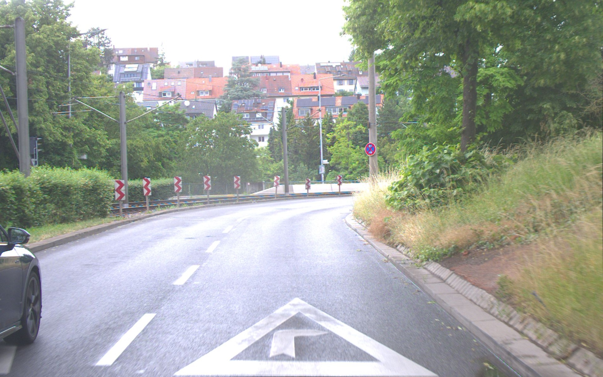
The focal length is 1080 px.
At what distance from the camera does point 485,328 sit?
10.3m

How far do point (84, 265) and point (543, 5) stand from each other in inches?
371

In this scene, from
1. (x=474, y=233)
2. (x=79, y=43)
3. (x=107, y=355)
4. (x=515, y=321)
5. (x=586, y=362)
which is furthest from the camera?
(x=79, y=43)

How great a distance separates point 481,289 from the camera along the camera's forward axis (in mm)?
12436

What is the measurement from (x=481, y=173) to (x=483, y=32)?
8.63 feet

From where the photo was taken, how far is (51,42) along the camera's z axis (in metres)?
68.3

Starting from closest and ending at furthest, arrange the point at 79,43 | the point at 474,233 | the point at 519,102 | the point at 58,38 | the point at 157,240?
1. the point at 474,233
2. the point at 157,240
3. the point at 519,102
4. the point at 58,38
5. the point at 79,43

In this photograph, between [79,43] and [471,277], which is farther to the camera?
[79,43]

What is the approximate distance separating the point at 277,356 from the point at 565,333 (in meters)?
2.40

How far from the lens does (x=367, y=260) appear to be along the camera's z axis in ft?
63.5

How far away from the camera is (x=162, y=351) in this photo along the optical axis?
9.43 m

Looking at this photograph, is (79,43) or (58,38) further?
(79,43)

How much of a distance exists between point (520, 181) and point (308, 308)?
28.6 ft

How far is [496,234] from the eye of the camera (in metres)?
15.4

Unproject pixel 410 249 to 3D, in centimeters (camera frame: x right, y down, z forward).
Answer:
(201, 116, 1953)

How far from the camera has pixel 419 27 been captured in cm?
2064

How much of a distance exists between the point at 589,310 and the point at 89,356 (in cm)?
416

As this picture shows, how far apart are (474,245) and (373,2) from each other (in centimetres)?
632

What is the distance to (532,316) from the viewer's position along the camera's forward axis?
969 cm

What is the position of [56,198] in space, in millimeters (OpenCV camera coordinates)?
(-6290, 343, 27803)

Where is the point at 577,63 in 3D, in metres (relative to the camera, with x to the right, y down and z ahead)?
(5.07, -2.19, 19.64)

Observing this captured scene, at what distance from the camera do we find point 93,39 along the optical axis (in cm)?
7692

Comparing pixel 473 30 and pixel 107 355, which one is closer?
pixel 107 355
